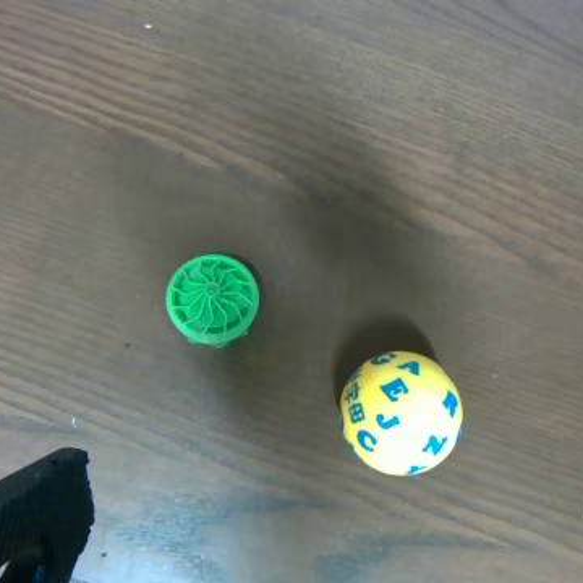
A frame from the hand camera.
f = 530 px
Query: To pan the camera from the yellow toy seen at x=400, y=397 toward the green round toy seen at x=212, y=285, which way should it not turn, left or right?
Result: right
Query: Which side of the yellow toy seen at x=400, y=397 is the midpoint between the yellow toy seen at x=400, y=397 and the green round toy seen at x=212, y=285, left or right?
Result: left
